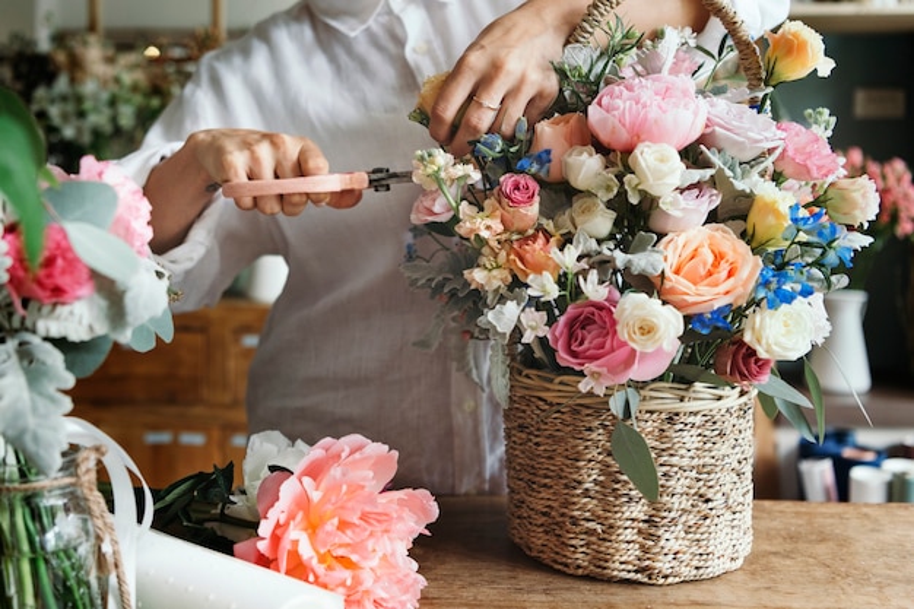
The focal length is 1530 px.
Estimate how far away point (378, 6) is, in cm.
152.7
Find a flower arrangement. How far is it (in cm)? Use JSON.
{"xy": [644, 227], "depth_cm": 118.4}
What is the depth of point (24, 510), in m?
1.009
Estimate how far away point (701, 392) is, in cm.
120.3
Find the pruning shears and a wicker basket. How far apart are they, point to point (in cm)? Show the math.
Pruning shears: pixel (319, 183), depth ≈ 127.8 cm
Wicker basket: pixel (605, 500), depth ≈ 122.4 cm
Offset in the image plane ≈ 34.8 cm
Depth offset = 127.8 - 122.4 = 5.4 cm
Straight-line distance = √(offset in the image plane² + depth offset²) = √(34.8² + 5.4²) = 35.2 cm
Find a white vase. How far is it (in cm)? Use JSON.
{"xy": [844, 345], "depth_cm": 262.5}
